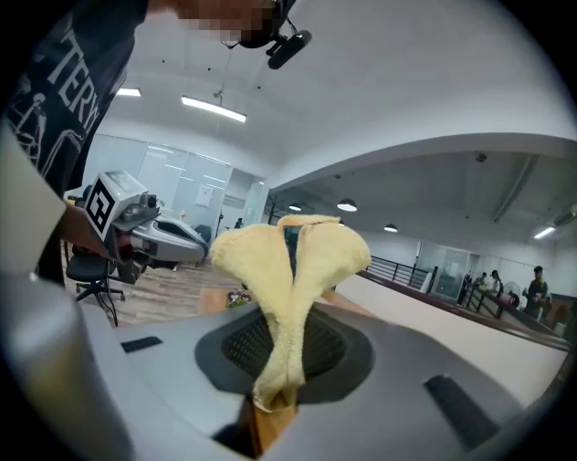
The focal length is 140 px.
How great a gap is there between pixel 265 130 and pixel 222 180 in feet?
4.973

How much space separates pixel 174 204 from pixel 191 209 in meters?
0.381

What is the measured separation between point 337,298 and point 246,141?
335.5cm

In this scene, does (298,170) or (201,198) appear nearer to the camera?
(298,170)

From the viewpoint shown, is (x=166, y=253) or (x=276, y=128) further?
(x=276, y=128)

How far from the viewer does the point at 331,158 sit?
1.551m

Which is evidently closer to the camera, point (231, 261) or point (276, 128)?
point (231, 261)

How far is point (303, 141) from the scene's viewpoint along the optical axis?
90.36 inches

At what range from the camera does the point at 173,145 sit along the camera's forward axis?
214.9 centimetres

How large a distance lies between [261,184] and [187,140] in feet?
6.487

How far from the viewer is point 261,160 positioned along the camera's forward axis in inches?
117.53

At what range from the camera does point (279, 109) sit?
7.406ft

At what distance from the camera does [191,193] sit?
2596mm

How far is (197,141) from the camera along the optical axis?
92.05 inches

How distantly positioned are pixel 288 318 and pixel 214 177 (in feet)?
11.045

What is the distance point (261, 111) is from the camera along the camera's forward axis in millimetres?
2369

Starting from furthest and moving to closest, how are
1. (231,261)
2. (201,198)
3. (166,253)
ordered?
1. (201,198)
2. (166,253)
3. (231,261)

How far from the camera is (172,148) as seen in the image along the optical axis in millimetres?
2170

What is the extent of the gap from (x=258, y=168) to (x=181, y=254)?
3.284 m

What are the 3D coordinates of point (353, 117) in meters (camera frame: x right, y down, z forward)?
(0.802, -1.399, 1.321)

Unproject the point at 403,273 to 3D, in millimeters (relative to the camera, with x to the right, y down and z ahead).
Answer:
(3816, 1442, 3712)

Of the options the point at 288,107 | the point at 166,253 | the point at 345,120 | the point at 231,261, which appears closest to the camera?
the point at 231,261

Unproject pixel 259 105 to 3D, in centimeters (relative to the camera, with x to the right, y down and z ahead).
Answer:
(-59.2, -254.3, 220.6)
